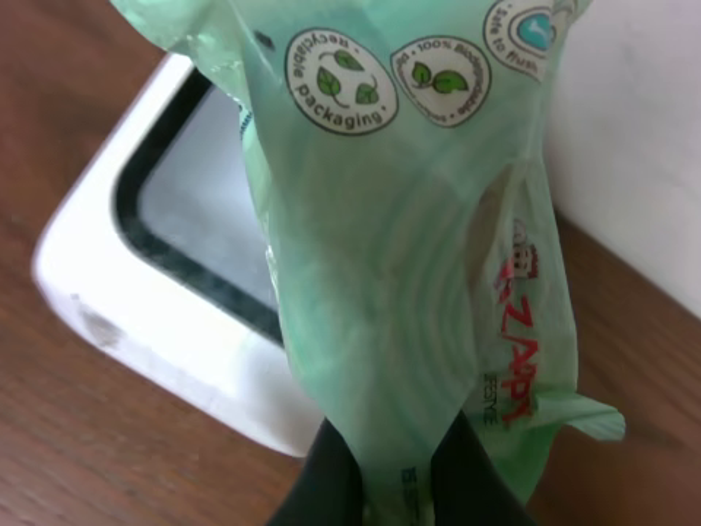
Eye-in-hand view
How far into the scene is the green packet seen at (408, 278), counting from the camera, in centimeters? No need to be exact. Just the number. 7
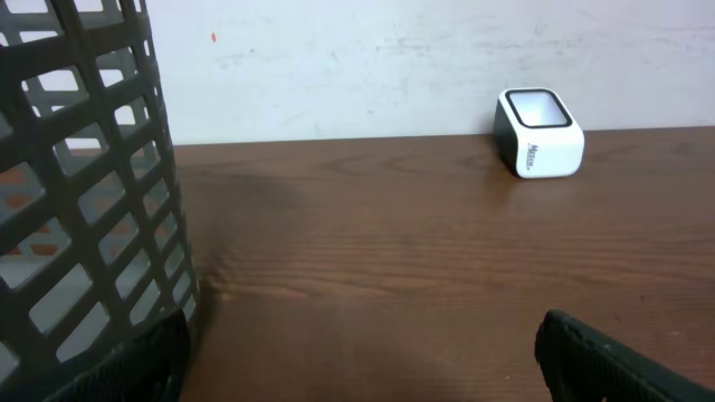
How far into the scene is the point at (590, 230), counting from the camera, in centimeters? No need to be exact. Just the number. 39
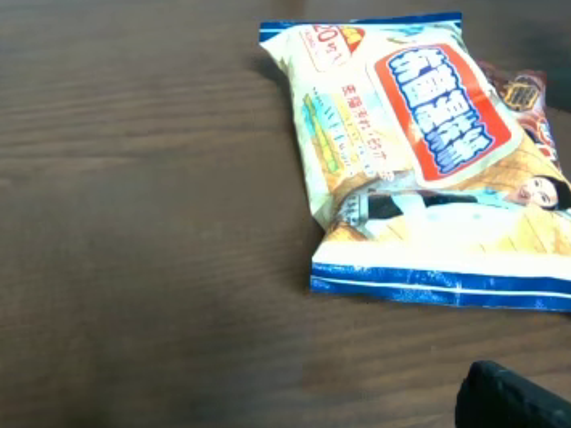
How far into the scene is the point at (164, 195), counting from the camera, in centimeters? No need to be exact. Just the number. 29
